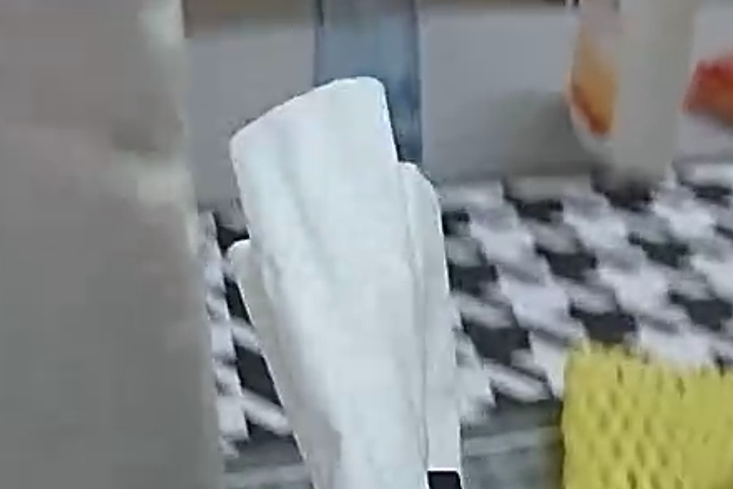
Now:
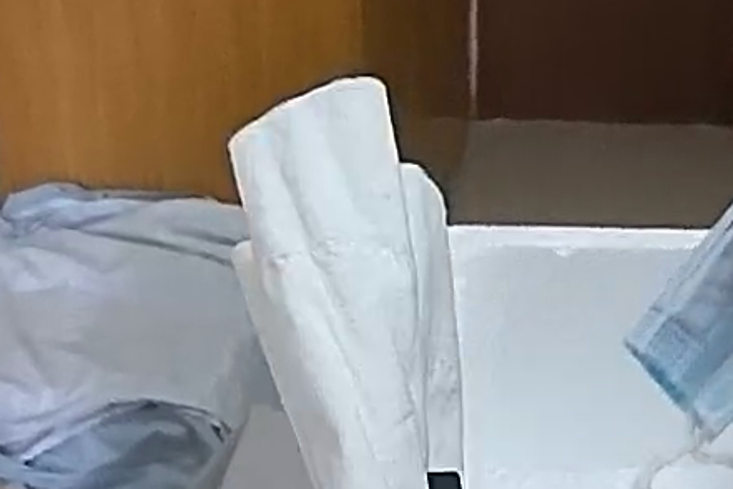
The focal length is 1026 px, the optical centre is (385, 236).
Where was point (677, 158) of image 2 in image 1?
out of view
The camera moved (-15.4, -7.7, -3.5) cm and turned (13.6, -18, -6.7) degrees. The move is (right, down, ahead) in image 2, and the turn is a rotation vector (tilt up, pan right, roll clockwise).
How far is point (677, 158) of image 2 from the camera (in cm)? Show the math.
In image 1: out of view, so can't triangulate
Estimated depth ~ 345.6 cm
